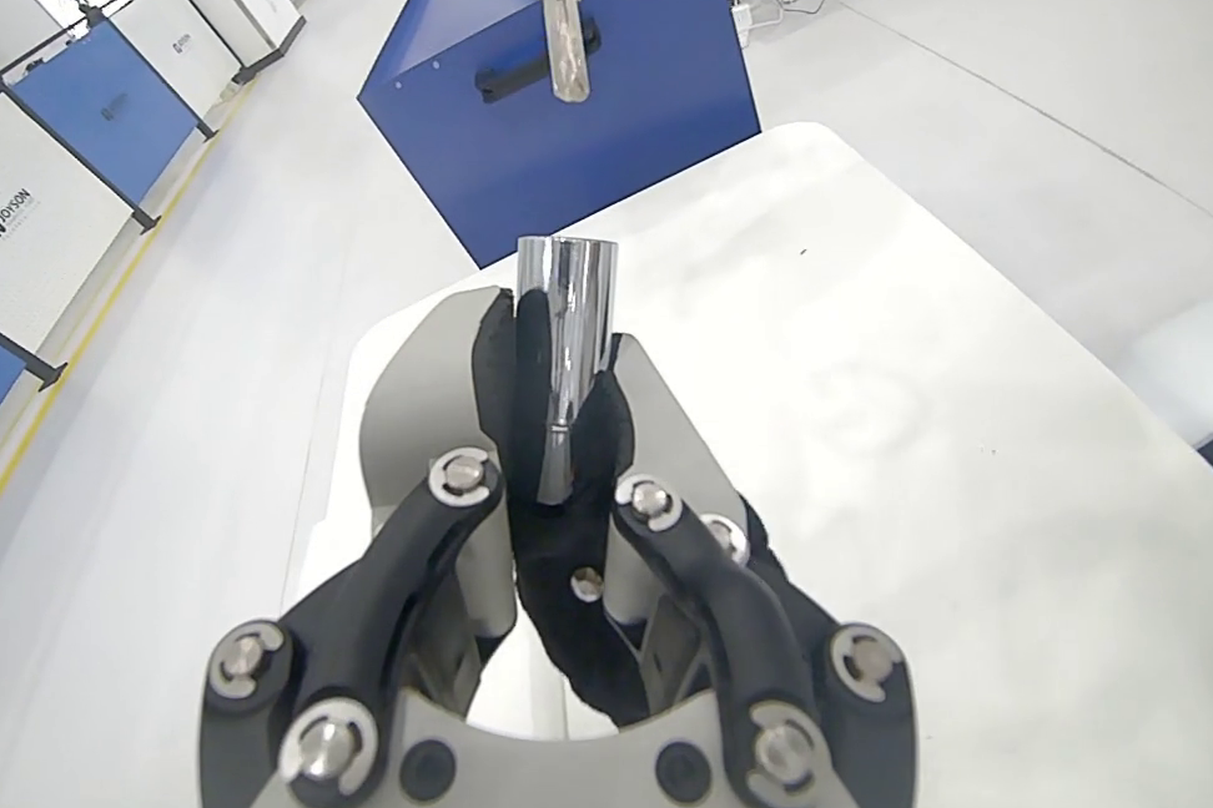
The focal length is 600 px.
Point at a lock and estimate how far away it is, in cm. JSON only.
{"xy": [564, 304], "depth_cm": 11.0}
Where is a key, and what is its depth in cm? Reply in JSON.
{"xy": [564, 50], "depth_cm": 13.8}
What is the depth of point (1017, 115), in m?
1.34
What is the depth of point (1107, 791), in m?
0.23
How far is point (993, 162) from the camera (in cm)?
128.2
